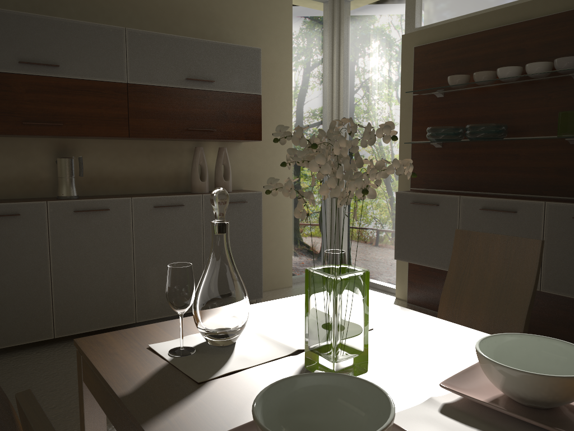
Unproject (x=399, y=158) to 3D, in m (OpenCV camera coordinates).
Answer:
(1.02, -0.52, 4.53)

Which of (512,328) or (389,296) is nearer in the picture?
(512,328)

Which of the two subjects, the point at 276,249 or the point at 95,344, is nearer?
the point at 95,344

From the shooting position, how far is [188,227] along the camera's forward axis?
13.1 ft

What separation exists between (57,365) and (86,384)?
6.89ft

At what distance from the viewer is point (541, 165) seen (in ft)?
11.3

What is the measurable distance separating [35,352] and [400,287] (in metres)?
3.04

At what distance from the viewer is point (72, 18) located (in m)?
3.69

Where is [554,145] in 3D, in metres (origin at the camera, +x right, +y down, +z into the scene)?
(1.80, -0.47, 3.35)

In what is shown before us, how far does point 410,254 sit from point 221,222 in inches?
116

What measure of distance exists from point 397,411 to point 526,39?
3278 millimetres

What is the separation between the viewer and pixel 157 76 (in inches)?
148

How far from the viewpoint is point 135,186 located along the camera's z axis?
160 inches

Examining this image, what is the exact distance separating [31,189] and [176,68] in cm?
140

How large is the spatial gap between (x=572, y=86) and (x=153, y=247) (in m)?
3.15

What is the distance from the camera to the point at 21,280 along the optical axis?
334cm

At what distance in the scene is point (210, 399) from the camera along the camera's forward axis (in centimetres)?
106

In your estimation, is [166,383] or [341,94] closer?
[166,383]

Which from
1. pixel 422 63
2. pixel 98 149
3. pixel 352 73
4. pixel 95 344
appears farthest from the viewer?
pixel 352 73

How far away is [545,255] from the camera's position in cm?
310

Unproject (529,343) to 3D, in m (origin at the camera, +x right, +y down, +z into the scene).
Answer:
(0.55, 0.29, 1.12)

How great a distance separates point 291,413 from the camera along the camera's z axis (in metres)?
0.89

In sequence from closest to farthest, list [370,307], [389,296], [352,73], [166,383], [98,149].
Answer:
[166,383] → [370,307] → [98,149] → [389,296] → [352,73]
